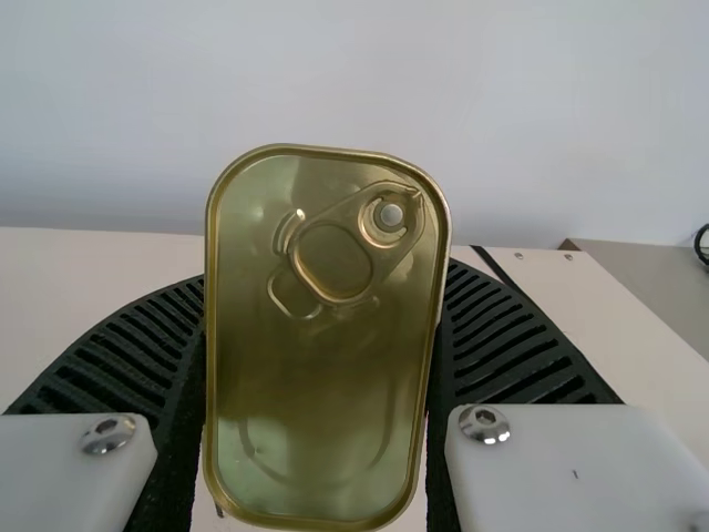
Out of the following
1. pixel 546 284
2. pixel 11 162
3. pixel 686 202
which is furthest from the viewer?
pixel 686 202

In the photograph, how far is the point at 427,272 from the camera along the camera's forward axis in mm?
98

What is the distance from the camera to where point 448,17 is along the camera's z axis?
410mm

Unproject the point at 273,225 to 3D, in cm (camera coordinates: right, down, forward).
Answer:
(-1.8, -0.7, 9.5)

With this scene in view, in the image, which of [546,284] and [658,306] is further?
[658,306]

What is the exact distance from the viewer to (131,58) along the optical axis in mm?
322

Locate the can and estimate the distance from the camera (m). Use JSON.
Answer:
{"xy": [322, 400], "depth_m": 0.101}

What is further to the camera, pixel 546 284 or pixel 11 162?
pixel 546 284

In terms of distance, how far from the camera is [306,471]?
0.338 ft

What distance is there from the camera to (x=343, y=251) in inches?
3.78

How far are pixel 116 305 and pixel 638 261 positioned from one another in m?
0.96

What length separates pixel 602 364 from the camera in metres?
0.52

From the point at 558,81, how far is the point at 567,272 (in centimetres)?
29.5

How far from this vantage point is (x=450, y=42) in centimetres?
43.0

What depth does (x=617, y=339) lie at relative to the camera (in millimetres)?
579

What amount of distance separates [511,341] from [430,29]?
40.0 centimetres

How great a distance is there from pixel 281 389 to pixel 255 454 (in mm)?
18

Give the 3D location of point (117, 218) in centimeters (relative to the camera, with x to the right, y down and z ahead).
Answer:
(-22.3, -3.8, 40.6)
